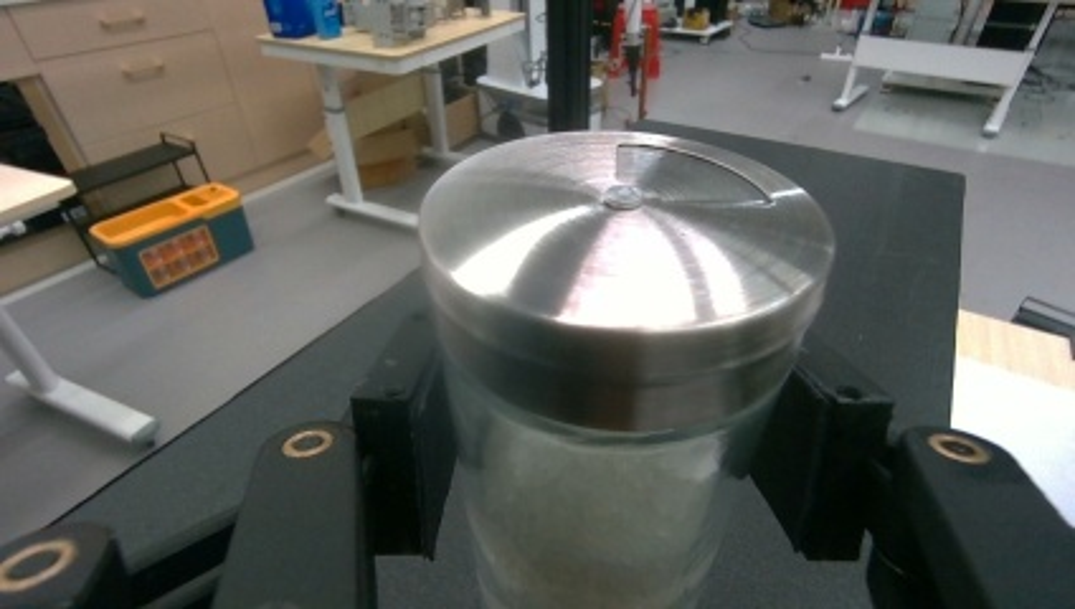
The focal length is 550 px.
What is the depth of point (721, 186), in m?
0.079
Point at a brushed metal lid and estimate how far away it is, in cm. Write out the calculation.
Position in the image: (630, 249)
Opposite edges: (427, 281), (825, 281)
Size in the image = 825 - 427 = 398 px
Physical size ≈ 4.7 cm
Distance = focal length * physical size / size in the image = 550 * 4.7 / 398 = 6.5 cm
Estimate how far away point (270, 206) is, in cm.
225.4
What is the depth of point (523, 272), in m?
0.063
